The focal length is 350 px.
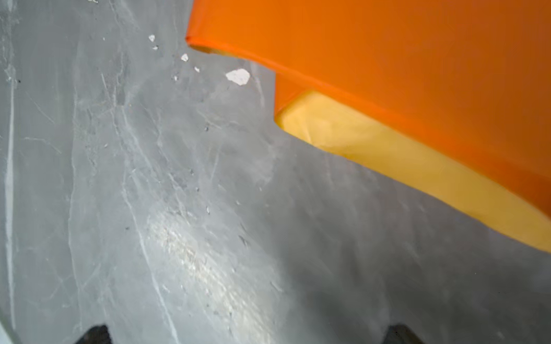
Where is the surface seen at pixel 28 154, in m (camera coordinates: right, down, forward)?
(-0.160, -0.011, 0.213)

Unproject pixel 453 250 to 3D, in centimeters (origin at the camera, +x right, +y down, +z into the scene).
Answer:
(7.1, 2.9, 15.3)

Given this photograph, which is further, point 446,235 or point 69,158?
point 69,158

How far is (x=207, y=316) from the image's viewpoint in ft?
0.570

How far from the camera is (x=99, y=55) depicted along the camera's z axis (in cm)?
20.9

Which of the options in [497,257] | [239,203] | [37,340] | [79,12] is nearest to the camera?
[497,257]

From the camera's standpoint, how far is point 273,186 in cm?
17.3

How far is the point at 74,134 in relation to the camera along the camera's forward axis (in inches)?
8.12

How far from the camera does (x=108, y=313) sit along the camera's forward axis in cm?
18.7

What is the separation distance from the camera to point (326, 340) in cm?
16.0

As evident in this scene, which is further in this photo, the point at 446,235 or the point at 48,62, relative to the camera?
the point at 48,62

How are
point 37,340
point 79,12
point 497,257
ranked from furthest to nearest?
point 79,12, point 37,340, point 497,257

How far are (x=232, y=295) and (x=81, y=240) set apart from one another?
0.313 ft

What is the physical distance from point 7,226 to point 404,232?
232 mm

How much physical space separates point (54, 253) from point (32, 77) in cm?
11.4

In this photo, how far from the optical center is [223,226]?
0.177 m

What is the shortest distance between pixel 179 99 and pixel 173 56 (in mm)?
26

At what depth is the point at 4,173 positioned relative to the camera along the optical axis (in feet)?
0.711

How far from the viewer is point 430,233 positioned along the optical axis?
0.156 meters

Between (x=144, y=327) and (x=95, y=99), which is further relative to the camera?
(x=95, y=99)

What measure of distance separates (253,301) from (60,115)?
0.529ft

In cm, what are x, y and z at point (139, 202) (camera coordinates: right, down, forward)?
(-7.5, 1.5, 19.0)
